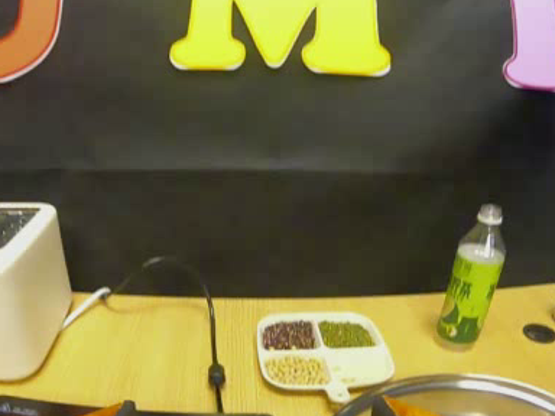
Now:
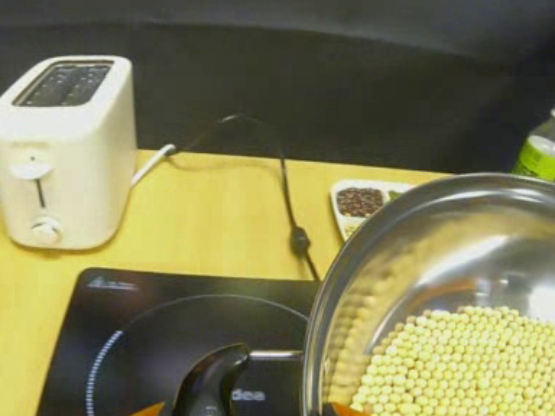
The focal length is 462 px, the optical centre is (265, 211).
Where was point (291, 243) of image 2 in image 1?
[208, 379]
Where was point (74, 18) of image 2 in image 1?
[15, 164]
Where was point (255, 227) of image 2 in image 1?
[176, 364]
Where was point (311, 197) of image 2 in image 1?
[236, 334]
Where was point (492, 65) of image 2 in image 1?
[431, 175]
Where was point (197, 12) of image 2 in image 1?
[127, 154]
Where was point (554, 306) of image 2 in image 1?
out of view
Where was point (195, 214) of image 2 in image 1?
[118, 352]
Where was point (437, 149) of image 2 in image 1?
[387, 269]
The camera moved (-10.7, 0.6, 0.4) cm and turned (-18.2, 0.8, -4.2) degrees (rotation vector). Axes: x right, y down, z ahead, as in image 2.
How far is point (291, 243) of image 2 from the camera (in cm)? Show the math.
Same point in image 1: (208, 379)
Lens distortion: too large to triangulate
Estimated depth ≈ 49.7 cm
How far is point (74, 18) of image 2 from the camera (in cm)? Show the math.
Same point in image 1: (15, 164)
Lens distortion: too large to triangulate
Estimated depth ≈ 56.7 cm
